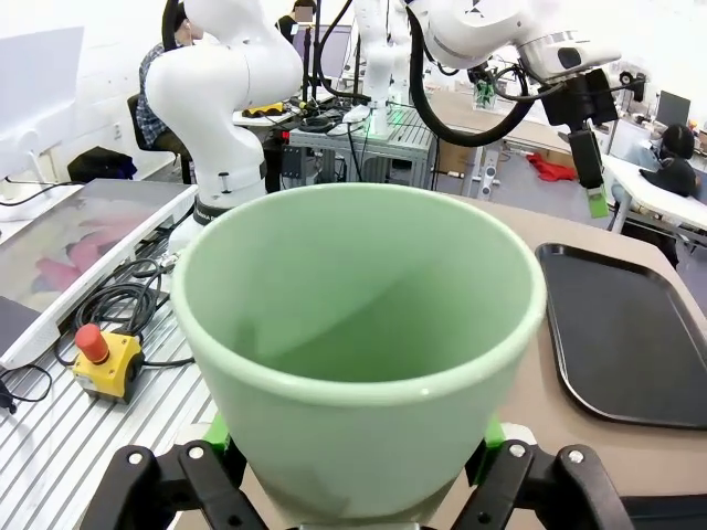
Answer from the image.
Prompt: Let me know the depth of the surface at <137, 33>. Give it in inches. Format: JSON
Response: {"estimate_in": 90.6}

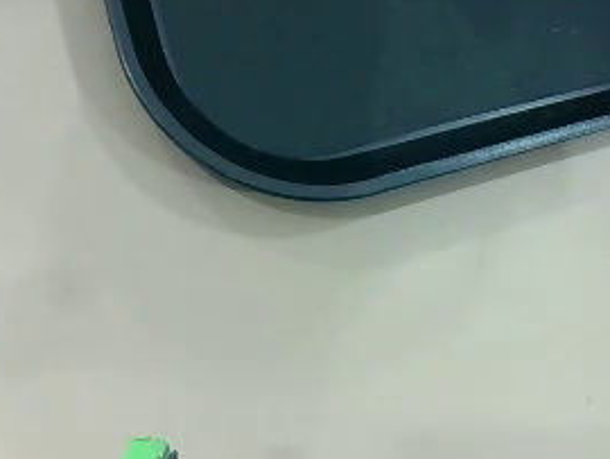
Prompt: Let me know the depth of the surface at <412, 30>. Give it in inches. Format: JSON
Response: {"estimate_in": 10.1}

